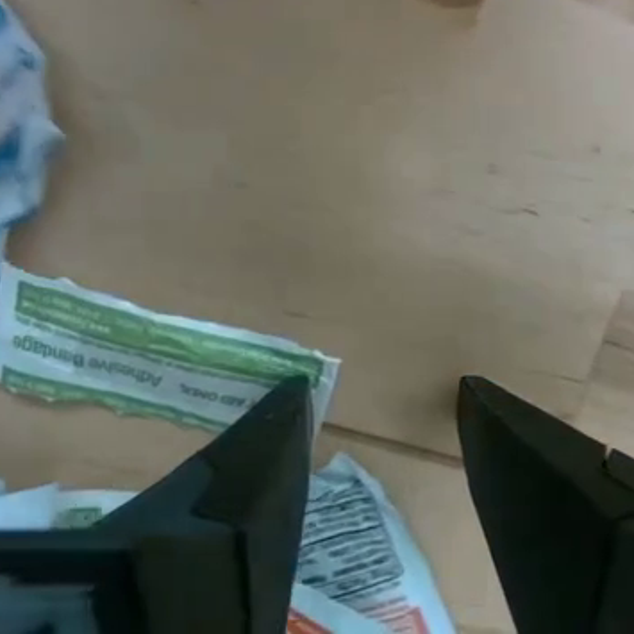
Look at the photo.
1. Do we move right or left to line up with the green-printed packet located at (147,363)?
Left
